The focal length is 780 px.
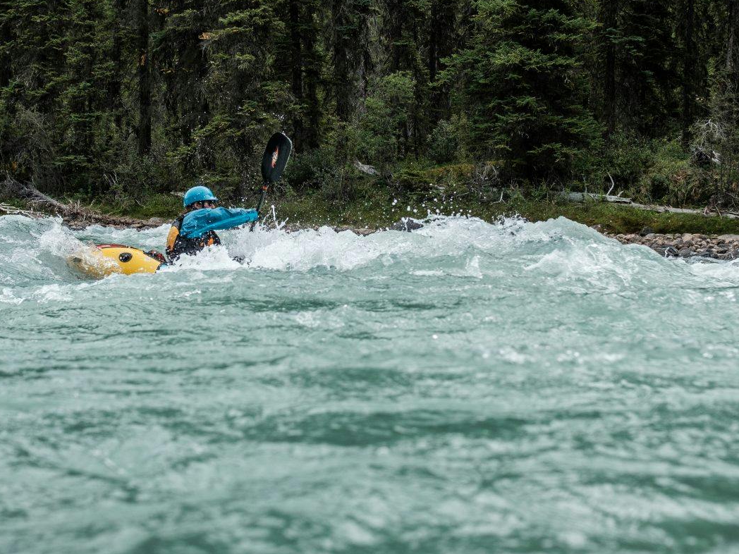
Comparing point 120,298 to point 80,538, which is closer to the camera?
point 80,538

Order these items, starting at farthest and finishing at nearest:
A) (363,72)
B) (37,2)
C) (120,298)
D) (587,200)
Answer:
(37,2), (363,72), (587,200), (120,298)

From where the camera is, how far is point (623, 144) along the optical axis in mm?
19694

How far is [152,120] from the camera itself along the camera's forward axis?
32.6m

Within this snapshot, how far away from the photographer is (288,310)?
6.95 m

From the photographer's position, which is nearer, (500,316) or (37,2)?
(500,316)

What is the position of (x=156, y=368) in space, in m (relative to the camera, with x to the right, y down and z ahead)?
(-1.40, 0.60, 5.10)

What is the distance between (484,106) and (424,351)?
1363 centimetres

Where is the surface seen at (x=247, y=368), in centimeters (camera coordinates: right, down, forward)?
(-80, 60, 505)

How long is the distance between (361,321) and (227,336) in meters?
1.14

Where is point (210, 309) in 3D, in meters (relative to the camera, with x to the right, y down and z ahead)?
(-1.43, 0.30, 6.99)

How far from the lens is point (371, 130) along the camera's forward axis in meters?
19.9

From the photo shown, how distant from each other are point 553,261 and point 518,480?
6246 millimetres

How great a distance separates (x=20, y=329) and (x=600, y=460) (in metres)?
4.88

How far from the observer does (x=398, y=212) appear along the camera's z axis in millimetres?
19440

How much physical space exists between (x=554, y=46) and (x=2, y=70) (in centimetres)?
2096

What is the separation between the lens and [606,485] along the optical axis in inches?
130

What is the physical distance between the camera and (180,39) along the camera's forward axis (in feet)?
79.7

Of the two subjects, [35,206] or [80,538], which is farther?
[35,206]

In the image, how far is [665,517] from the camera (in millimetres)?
3059

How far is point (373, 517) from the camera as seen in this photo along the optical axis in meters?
3.06

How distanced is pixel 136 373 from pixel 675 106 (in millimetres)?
22428

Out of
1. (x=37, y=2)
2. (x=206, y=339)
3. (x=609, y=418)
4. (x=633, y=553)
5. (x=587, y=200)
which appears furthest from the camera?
(x=37, y=2)
